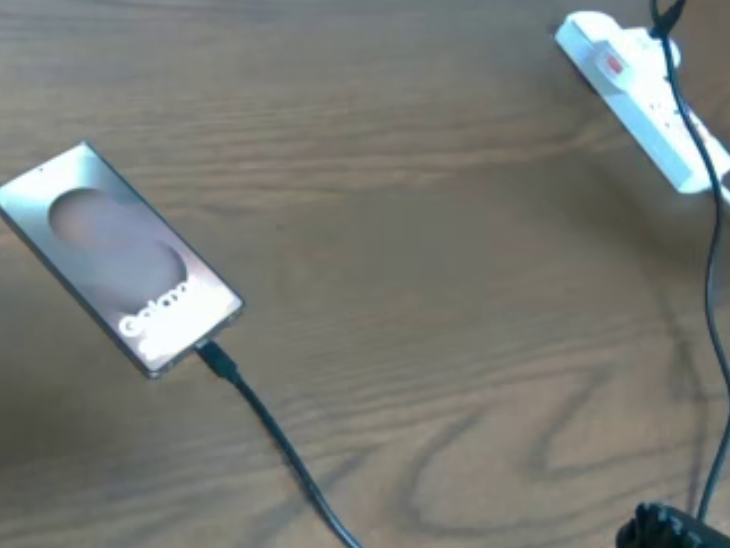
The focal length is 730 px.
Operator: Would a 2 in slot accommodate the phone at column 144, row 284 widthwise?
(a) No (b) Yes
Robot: a
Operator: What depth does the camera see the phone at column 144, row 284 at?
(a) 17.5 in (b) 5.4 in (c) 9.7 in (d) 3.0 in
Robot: a
